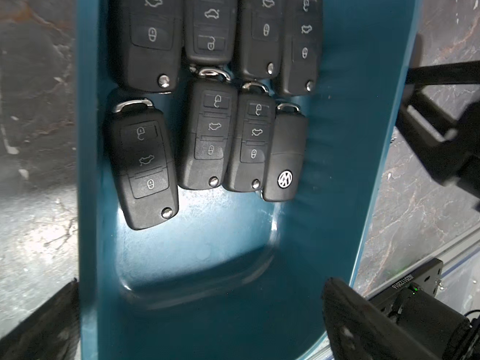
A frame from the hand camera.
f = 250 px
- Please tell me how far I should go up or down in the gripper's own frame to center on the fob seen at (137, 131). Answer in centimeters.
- Up: 4.2 cm.
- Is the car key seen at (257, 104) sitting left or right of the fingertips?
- Right.
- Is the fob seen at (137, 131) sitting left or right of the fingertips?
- Left.
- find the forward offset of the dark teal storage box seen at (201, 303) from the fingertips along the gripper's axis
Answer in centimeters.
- 5.6 cm.
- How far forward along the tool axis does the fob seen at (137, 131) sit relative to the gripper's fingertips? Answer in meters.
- 0.058 m.
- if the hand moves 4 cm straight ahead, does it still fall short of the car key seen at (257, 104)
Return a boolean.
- True
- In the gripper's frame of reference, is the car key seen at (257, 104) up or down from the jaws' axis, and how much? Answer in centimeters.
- Up: 4.6 cm.
